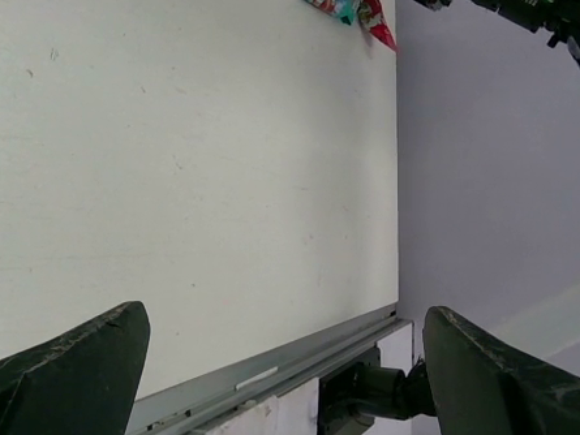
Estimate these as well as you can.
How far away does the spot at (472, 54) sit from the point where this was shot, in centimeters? 85.7 cm
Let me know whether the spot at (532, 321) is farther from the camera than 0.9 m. no
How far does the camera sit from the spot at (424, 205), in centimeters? 88.3 cm
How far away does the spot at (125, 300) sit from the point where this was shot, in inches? 12.5 in
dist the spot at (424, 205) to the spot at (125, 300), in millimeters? 660 mm
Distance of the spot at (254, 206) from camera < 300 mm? no
